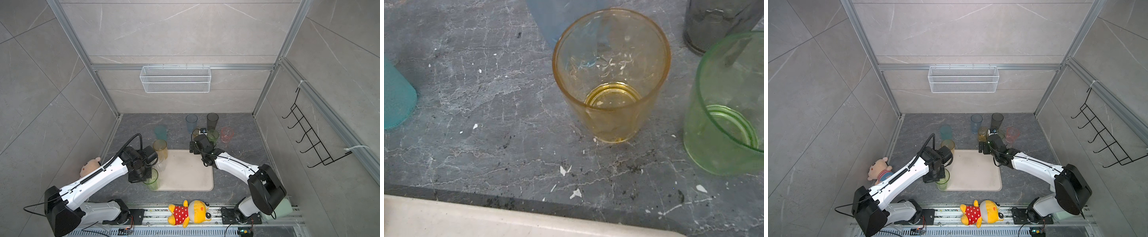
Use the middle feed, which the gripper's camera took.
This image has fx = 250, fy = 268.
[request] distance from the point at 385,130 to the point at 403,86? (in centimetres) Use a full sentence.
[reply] distance from the point at 385,130 to the point at 403,86 is roughly 5.4 cm
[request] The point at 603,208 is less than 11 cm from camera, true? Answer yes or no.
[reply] no
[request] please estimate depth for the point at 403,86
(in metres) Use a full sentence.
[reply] The point at 403,86 has a depth from the camera of 0.290 m.
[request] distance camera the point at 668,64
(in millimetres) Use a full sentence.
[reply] In this image, the depth of the point at 668,64 is roughly 162 mm.
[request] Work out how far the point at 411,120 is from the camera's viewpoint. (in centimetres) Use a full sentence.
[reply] Measured from the camera, the point at 411,120 is 30.0 cm away.
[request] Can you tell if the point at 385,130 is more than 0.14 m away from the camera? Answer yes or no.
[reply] yes
